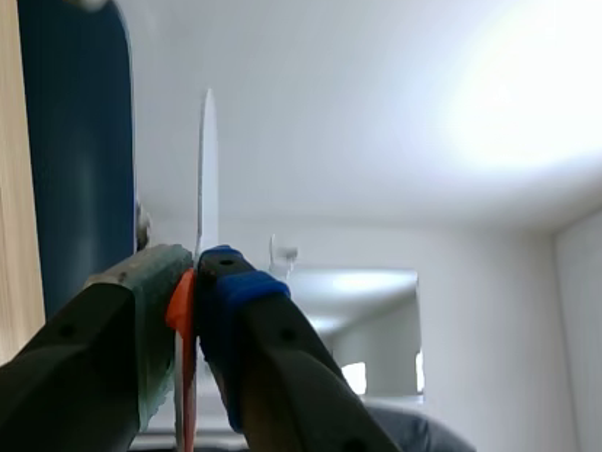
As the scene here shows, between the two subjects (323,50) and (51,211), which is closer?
(51,211)

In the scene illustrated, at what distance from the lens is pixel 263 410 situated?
0.280 ft

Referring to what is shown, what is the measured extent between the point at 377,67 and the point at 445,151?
0.617 m

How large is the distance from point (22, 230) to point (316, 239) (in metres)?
2.370

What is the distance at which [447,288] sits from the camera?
281.8 cm

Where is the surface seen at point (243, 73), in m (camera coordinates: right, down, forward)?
(-0.163, -0.425, 1.601)

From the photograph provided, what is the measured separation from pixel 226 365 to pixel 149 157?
2.119m

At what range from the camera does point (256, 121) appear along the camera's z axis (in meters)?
1.878

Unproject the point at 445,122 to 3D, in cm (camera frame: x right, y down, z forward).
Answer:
(46.4, -33.2, 190.6)

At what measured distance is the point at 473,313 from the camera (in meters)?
2.798

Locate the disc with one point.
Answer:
(208, 169)

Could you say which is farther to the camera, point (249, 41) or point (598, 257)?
point (598, 257)

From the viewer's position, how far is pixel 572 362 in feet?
9.027

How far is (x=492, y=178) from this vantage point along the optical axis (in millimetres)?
2326

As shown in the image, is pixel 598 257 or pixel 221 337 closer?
pixel 221 337

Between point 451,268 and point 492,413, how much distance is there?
0.702 m

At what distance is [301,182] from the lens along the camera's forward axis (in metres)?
2.362

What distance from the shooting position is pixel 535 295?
112.27 inches
